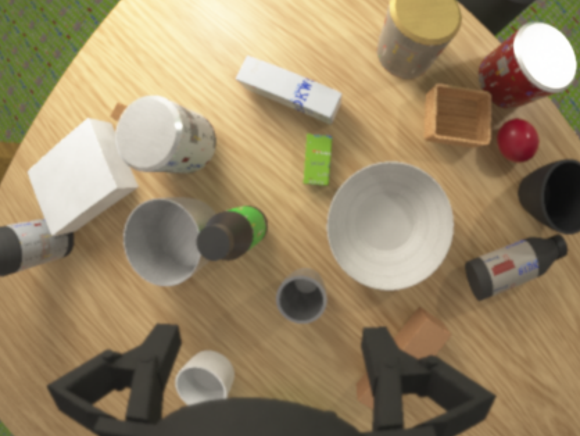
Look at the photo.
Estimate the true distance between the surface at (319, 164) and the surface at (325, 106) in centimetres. 6.6 cm
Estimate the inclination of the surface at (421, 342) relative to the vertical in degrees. 89°
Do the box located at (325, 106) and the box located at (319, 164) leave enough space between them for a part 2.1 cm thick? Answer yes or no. no
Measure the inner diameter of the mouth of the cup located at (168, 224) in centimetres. 8.9 cm
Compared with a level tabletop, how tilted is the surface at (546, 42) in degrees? 0°
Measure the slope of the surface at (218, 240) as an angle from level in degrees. 0°
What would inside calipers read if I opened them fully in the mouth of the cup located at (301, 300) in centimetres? 4.4 cm
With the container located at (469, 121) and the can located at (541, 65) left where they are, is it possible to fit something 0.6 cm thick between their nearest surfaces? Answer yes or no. yes
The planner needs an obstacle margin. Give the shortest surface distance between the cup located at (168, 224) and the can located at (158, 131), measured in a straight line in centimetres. 2.6 cm
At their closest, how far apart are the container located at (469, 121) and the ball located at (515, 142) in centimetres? 1.7 cm
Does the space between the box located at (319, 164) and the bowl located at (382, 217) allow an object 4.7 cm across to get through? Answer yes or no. no
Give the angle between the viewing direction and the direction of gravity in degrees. 9°
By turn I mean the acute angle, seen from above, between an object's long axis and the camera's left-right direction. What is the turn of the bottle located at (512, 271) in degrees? 20°
